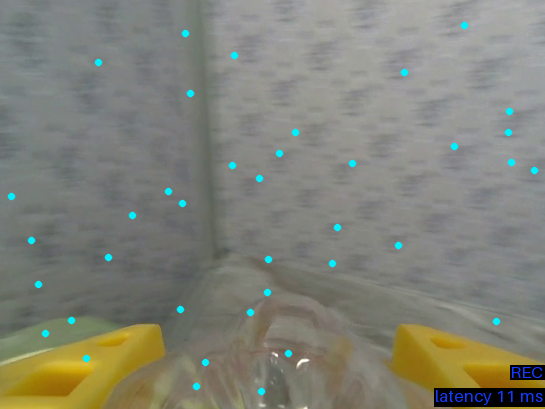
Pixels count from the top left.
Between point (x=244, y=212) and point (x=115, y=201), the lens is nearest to point (x=115, y=201).
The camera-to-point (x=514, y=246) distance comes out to 64 centimeters.
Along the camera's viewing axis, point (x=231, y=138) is 69 centimeters out.
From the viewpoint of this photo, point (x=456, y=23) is 49 centimeters away.
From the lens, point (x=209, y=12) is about 58 centimeters away.
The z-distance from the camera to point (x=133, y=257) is 56 centimeters.
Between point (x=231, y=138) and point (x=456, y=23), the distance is 40 centimeters.
